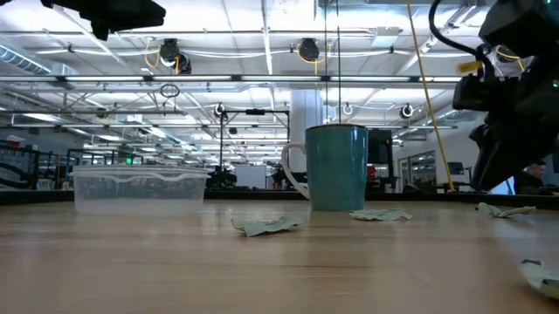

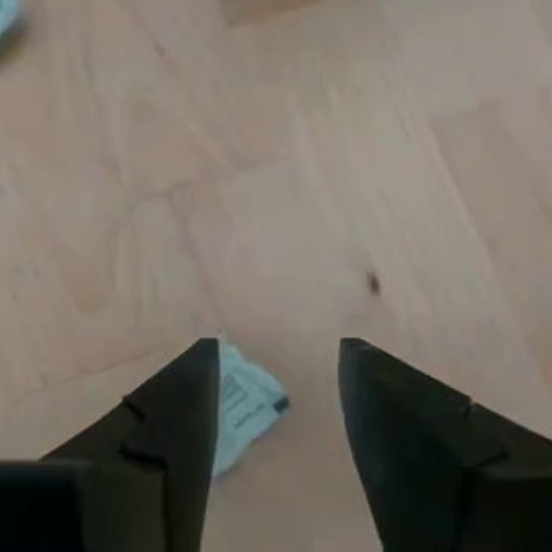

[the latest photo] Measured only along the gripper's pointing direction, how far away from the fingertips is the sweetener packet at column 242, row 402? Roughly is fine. 2 cm
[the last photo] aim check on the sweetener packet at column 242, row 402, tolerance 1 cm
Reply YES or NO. NO
